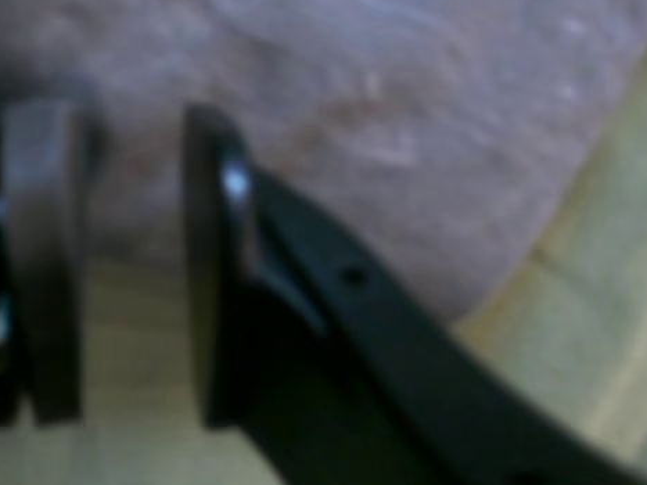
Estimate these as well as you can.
<question>camera to pixel <250, 466> distance pls</question>
<answer>189 mm</answer>
<question>depth of pixel <326, 309></question>
<answer>79 mm</answer>
<question>Report the point-to-point distance between pixel <637, 291> and pixel <567, 336>.</question>
<answer>23 mm</answer>
<question>Distance of pixel <423, 83> from the lens?</question>
<answer>158 mm</answer>
<question>What is the depth value of pixel <356, 38>?</question>
<answer>147 mm</answer>
<question>Could you work out the distance between pixel <250, 466> and pixel <356, 38>?</question>
<answer>105 mm</answer>
